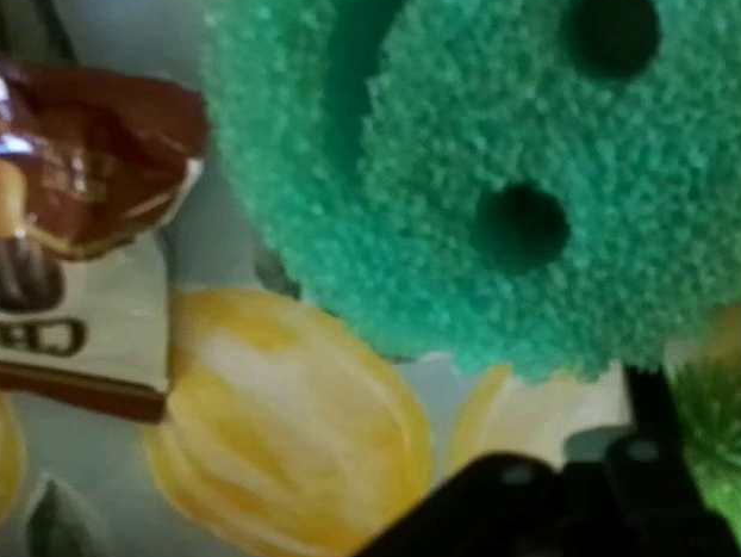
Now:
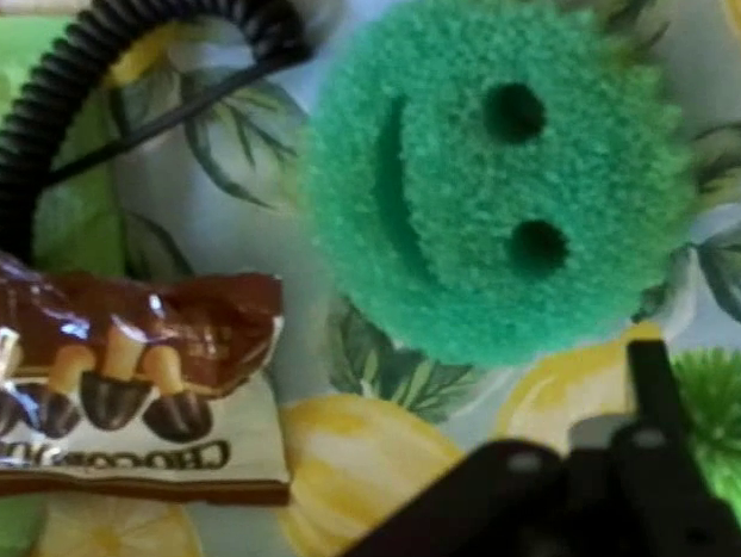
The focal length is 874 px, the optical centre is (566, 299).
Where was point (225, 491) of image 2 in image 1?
[71, 387]
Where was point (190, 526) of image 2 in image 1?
[12, 420]
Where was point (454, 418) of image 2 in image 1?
[420, 361]
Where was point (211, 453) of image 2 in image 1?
[55, 335]
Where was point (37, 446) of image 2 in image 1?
out of view
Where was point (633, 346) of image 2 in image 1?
moved
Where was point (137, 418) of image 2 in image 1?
out of view
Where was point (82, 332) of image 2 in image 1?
out of view
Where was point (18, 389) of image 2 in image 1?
out of view
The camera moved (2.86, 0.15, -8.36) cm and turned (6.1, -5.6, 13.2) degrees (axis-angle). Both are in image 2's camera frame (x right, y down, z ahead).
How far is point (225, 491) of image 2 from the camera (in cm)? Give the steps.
Match in image 1: (71, 387)
Lens distortion: small
Without the rotation = (71, 387) rotated by (-6.1, 5.6, -13.2) degrees = (210, 574)
Parallax in y = 574 − 491 = 83 px
Pixels from centre = 574 − 299 = 275 px
Depth = (focal length × move down − pixels from centre × move ahead) / parallax = (874 × 0.15 − 275 × (-8.36)) / 83 = (131.1 − (-2299)) / 83 = 2430.1 / 83 = 29.3 cm
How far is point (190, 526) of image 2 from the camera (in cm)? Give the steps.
Match in image 1: (12, 420)
Lens distortion: small
Without the rotation = (12, 420) rotated by (-6.1, 5.6, -13.2) degrees = (162, 619)
Parallax in y = 619 − 526 = 93 px
Pixels from centre = 619 − 299 = 320 px
Depth = (focal length × move down − pixels from centre × move ahead) / parallax = (874 × 0.15 − 320 × (-8.36)) / 93 = (131.1 − (-2675.2)) / 93 = 2806.3 / 93 = 30.2 cm
